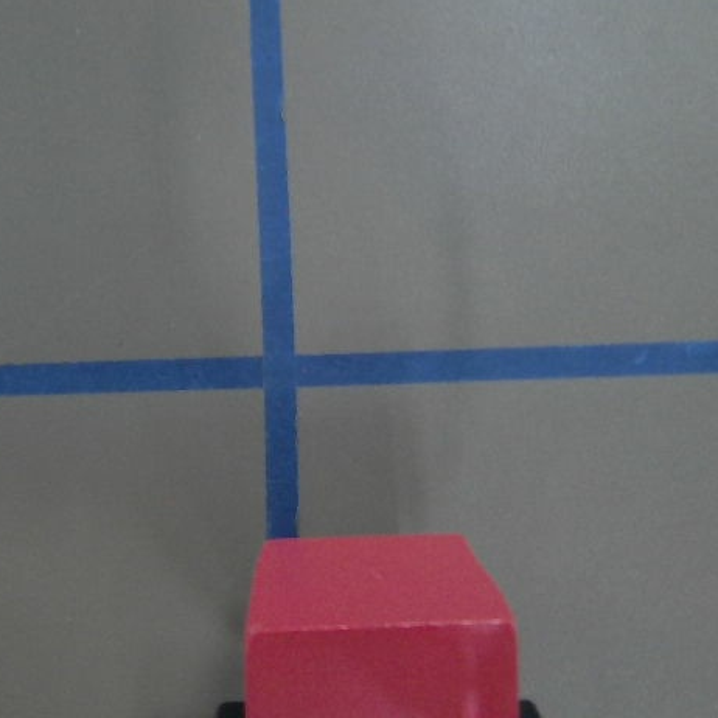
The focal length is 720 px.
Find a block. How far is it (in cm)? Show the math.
Location: (367, 625)
Edges: (247, 626), (515, 626)
Size in pixels = 515 − 247 = 268 px
Physical size ≈ 5.0 cm
Distance from the camera = focal length × physical size / size in pixels = 720 × 5.0 / 268 = 13.4 cm
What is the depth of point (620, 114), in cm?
22.7
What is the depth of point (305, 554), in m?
0.168
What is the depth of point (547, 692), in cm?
21.2
